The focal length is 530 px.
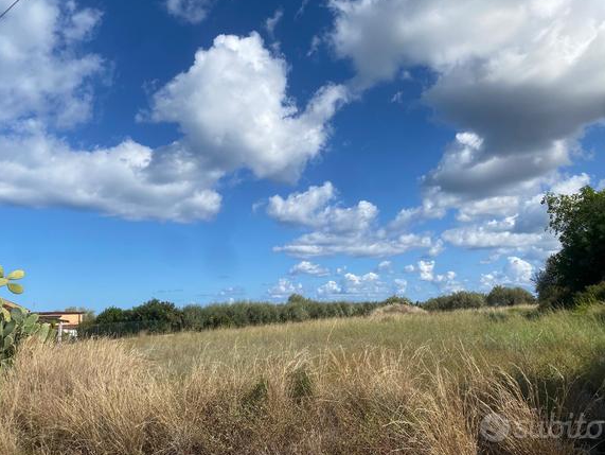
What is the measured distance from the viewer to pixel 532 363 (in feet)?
22.7

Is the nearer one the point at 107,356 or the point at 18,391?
the point at 18,391

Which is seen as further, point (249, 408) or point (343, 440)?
point (249, 408)

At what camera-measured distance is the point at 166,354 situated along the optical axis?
16.0 metres

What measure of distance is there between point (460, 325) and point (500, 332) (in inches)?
245

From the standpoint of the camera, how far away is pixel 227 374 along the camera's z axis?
7.26 metres

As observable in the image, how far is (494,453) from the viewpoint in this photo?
4.77 m

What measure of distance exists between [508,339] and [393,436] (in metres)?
6.56

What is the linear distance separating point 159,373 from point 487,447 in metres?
6.02

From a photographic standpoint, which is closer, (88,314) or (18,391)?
(18,391)

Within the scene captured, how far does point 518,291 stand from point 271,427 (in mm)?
60515

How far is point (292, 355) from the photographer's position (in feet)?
29.7

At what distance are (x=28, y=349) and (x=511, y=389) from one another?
8.60 meters

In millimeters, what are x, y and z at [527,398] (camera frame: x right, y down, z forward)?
(2346, 1783, 5531)

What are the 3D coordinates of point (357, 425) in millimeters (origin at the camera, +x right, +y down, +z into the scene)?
(579, 2082, 5587)

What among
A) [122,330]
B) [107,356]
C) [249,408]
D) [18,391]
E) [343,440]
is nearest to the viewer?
[343,440]

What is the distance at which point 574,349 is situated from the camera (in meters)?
8.52

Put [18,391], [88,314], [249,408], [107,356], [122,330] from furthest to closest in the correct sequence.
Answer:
[88,314] → [122,330] → [107,356] → [18,391] → [249,408]

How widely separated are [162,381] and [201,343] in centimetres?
1217

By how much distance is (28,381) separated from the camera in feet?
27.8

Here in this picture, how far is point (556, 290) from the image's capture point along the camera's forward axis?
28.3 metres

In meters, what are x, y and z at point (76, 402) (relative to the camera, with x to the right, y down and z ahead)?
(-2.89, 2.24, 6.86)

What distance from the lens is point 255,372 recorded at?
23.7ft
